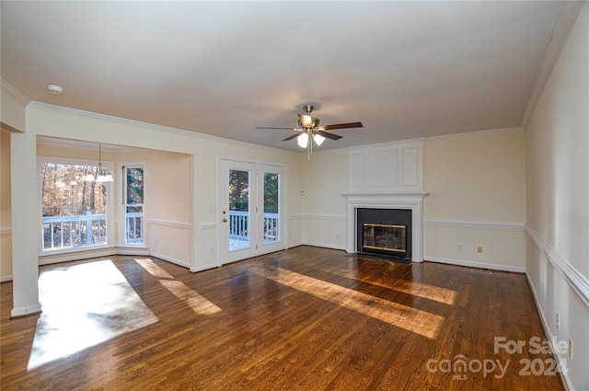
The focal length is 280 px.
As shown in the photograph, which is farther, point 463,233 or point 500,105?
point 463,233

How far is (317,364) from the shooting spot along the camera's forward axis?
2.25 meters

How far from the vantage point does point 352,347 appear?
2494mm

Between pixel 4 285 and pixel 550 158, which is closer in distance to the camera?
pixel 550 158

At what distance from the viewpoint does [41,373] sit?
2.15 meters

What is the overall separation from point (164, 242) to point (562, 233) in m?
5.98

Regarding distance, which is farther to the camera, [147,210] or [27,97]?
[147,210]

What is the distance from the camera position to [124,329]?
2811mm

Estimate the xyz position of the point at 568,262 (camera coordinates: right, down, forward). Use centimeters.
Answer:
(188, 46, 190)

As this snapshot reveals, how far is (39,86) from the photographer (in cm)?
272

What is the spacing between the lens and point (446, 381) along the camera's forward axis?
2045 mm

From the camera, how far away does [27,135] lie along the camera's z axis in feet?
10.4

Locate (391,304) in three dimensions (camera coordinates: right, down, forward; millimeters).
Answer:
(1198, 1340, 3420)

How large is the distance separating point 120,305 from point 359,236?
467cm

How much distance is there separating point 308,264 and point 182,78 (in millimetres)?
3883

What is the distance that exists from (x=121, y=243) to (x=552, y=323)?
283 inches

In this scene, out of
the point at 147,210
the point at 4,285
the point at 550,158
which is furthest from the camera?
the point at 147,210

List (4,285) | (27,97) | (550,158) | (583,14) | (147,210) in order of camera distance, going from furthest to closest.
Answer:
(147,210), (4,285), (27,97), (550,158), (583,14)

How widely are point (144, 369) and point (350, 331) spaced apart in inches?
72.1

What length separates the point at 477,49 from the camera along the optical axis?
2.10 m

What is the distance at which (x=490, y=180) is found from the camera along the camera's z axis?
4855mm

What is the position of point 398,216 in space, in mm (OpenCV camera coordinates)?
(2180, 442, 5785)

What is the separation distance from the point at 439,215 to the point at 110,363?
17.8 ft
